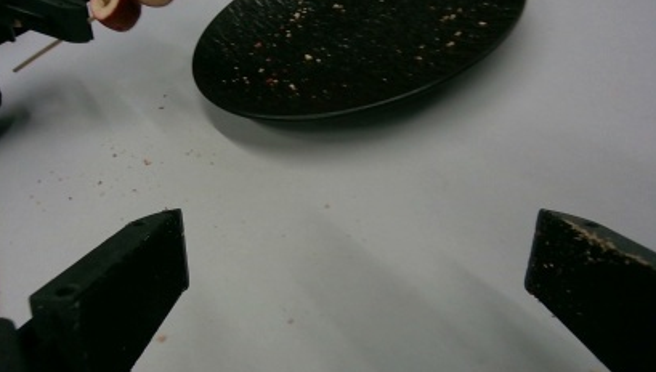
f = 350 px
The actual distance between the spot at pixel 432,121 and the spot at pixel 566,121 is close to six centimetres.
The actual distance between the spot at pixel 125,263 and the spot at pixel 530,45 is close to twenty-two centimetres.
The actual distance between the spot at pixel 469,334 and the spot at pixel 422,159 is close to eight centimetres.
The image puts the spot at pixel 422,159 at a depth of sixteen centimetres.
